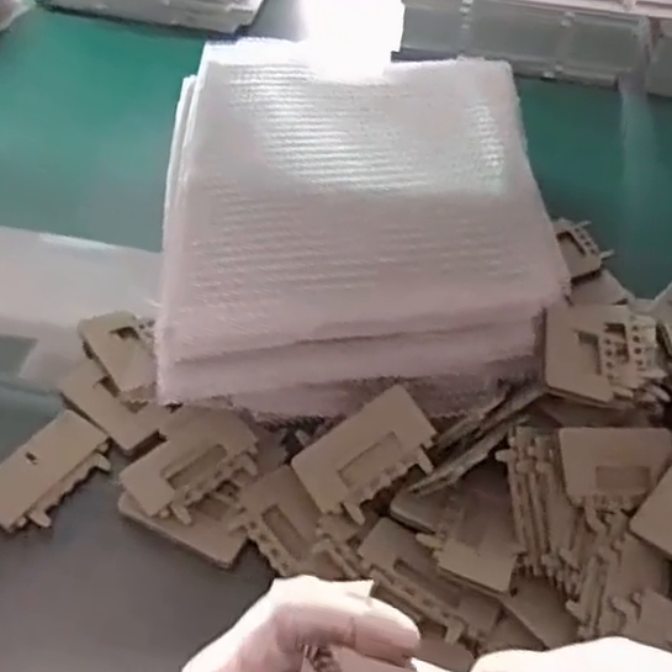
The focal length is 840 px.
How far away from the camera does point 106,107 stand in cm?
111.5

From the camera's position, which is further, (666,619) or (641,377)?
(641,377)

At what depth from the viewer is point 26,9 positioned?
1.004 metres

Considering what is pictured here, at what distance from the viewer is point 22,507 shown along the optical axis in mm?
548

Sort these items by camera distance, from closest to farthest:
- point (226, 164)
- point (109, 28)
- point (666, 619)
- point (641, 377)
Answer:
point (666, 619), point (641, 377), point (226, 164), point (109, 28)

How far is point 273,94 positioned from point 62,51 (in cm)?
50.0

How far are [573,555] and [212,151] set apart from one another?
377 millimetres

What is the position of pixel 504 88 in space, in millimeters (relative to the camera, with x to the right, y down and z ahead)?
(140, -205, 681)

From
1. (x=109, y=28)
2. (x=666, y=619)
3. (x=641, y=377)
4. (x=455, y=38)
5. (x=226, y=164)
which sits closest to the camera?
(x=666, y=619)

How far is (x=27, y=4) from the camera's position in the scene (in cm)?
100.5

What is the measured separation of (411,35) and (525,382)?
54.2 cm

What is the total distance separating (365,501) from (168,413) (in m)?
0.162

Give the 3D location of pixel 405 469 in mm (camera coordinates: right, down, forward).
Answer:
(43, 83, 525)

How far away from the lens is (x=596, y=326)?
1.879 feet

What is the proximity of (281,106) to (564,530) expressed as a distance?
388 mm

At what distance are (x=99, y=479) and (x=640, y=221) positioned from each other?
0.521m

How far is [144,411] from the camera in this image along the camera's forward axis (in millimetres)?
601

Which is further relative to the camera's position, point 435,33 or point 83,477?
point 435,33

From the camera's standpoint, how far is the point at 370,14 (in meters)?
1.024

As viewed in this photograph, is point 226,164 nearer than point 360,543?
No

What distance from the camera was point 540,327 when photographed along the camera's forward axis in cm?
56.3

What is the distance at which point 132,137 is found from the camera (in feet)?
3.781

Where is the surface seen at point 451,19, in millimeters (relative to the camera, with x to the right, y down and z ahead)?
(130, -355, 922)
